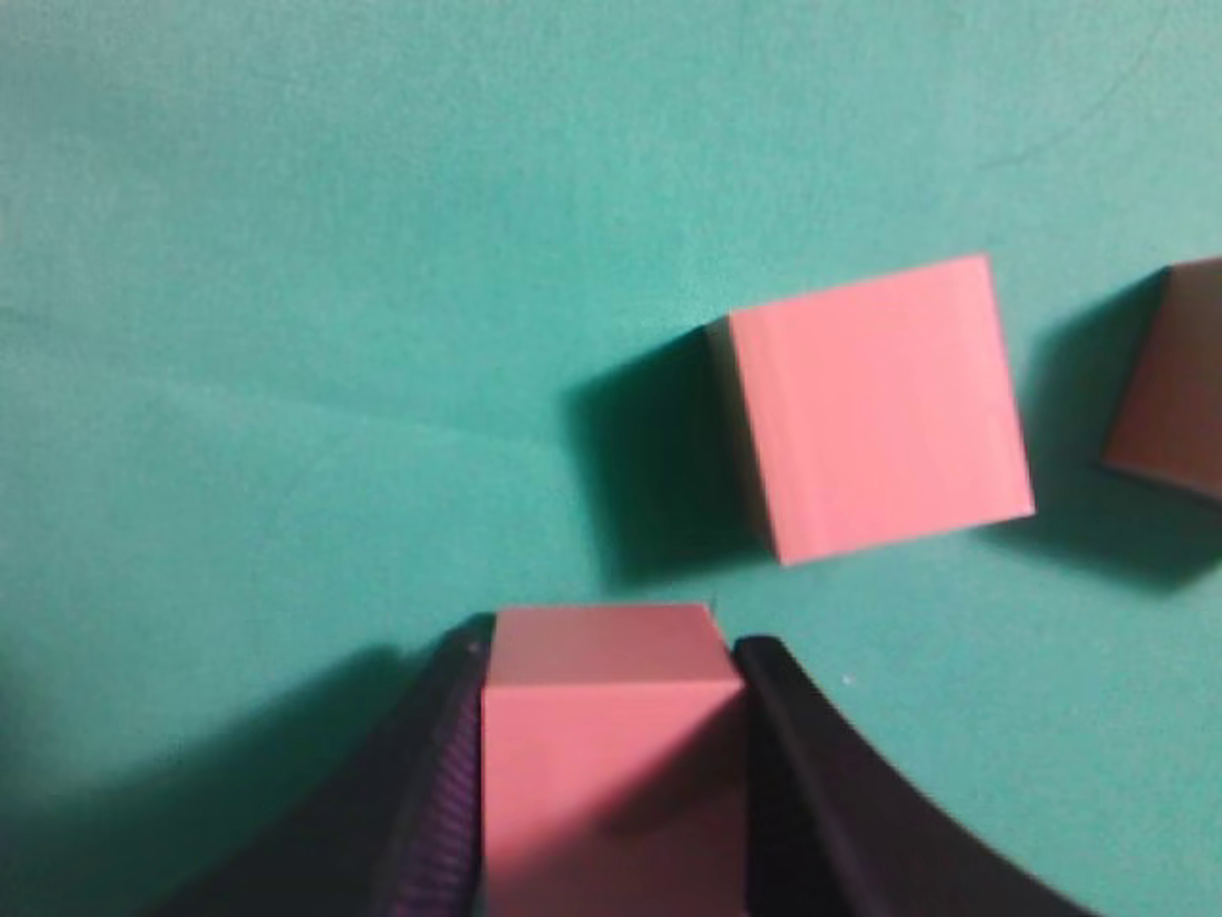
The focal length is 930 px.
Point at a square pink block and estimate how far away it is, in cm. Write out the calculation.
Location: (871, 390)
Opposite edges: (745, 438), (1010, 383)
Apparent span = sqrt((1010 - 745)^2 + (438 - 383)^2) = 271 px
True span: about 3.1 cm
Depth = focal length * true span / apparent span = 930 * 3.1 / 271 = 10.6 cm
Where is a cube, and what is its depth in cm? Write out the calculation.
Location: (613, 702)
Opposite edges: (484, 760), (743, 760)
Apparent span = 743 - 484 = 259 px
True span: about 2.8 cm
Depth = focal length * true span / apparent span = 930 * 2.8 / 259 = 10.1 cm
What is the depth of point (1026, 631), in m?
0.14
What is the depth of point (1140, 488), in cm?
13.9
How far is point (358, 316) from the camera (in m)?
0.14
